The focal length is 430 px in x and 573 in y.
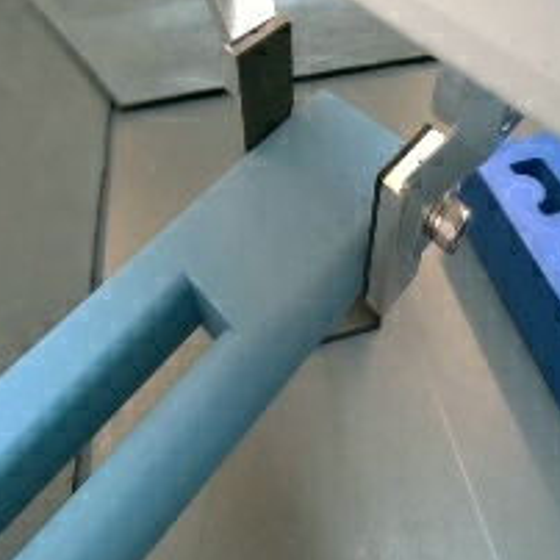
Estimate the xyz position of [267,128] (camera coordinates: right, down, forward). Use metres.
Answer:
(-0.004, -0.041, 0.160)

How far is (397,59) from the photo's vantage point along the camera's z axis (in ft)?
1.732

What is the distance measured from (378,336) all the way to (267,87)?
0.214 meters

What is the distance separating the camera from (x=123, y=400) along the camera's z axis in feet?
0.420

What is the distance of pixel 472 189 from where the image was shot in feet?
1.183

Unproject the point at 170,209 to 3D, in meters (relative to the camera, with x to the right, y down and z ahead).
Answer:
(-0.104, -0.050, 0.421)

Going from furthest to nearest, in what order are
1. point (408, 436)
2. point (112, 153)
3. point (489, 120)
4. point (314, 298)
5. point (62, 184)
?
point (112, 153)
point (62, 184)
point (408, 436)
point (314, 298)
point (489, 120)

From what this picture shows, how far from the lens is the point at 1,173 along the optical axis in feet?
1.180

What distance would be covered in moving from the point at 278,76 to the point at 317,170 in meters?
0.029

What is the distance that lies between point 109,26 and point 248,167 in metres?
0.439

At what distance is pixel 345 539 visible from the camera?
0.258m

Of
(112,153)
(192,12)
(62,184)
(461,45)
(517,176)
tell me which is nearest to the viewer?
(461,45)

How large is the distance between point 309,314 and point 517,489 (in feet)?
0.722

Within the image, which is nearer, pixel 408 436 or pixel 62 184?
pixel 408 436

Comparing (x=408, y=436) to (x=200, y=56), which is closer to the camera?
(x=408, y=436)

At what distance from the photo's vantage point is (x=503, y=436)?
0.928 ft

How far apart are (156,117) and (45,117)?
0.377ft

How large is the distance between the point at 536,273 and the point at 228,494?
0.791 ft

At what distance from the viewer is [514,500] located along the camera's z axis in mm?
261

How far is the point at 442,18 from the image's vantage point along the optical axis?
2.76 inches

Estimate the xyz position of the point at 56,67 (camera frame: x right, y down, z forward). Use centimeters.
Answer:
(-23.9, -17.0, 47.9)

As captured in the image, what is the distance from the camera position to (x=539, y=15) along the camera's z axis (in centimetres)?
5.9

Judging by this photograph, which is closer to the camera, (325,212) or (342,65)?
(325,212)
